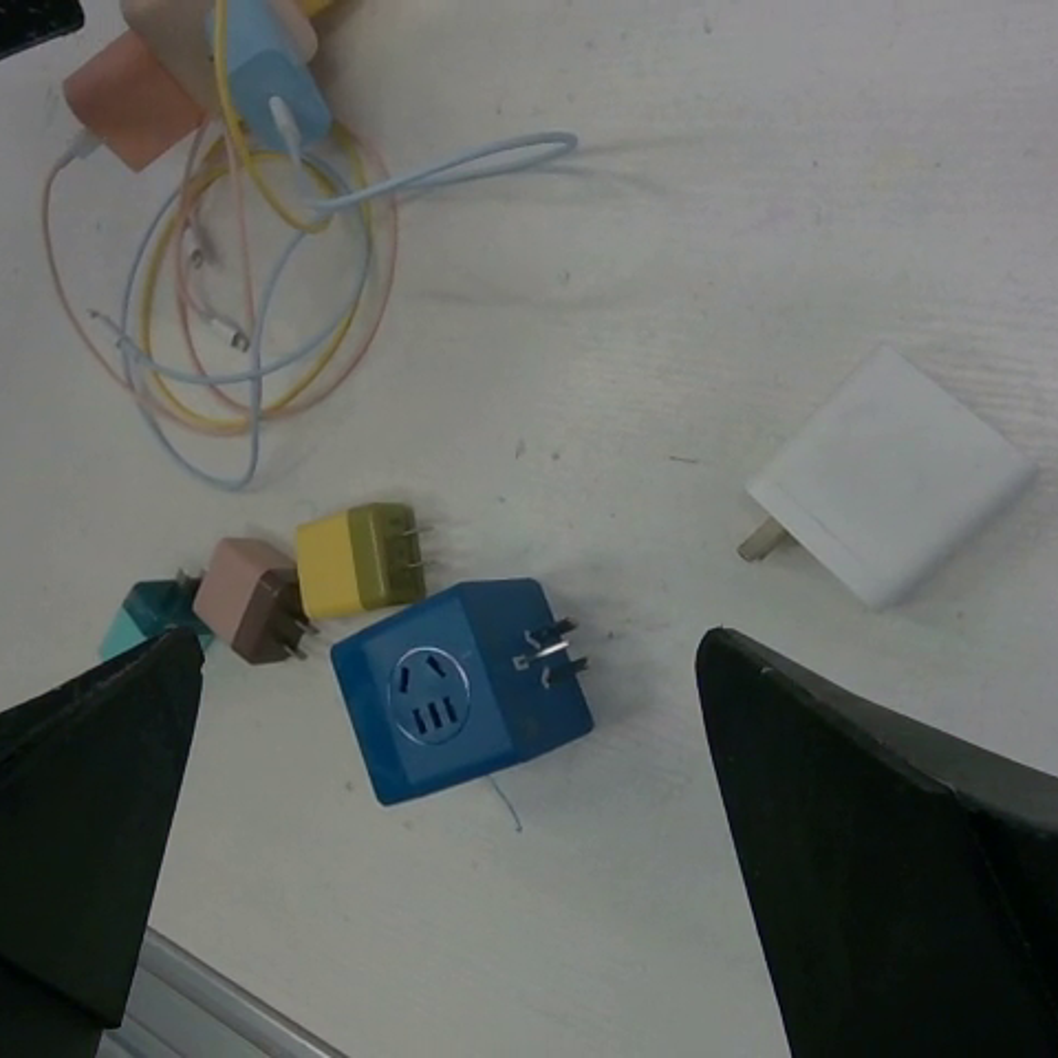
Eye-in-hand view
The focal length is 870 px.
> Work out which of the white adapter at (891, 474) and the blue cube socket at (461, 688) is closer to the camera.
The white adapter.
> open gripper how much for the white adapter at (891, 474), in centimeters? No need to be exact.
5 cm.
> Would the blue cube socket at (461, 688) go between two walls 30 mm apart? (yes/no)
No.
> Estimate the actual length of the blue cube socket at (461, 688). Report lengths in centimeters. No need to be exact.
8 cm.
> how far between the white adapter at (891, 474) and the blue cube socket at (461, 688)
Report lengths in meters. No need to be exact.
0.14 m.
